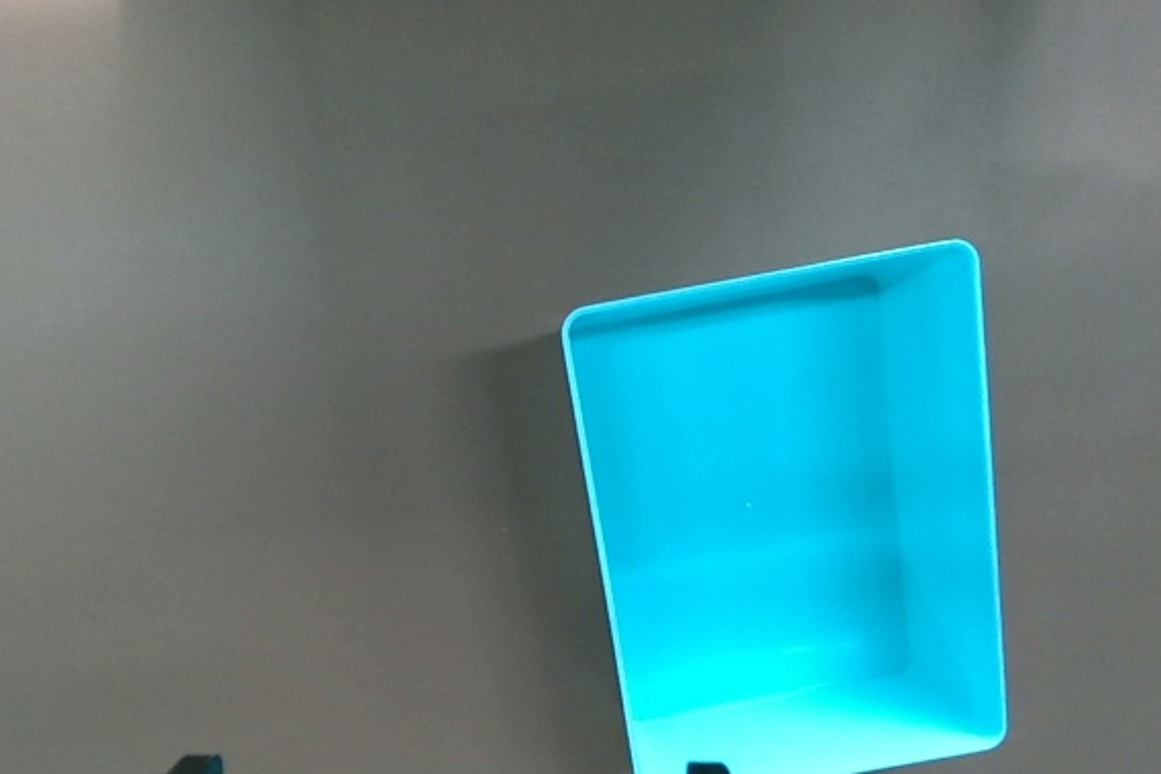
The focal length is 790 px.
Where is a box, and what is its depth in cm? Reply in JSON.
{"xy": [787, 542], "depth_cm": 55.2}
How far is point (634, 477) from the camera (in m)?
0.531
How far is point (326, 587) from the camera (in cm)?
53.2
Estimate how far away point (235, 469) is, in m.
0.515
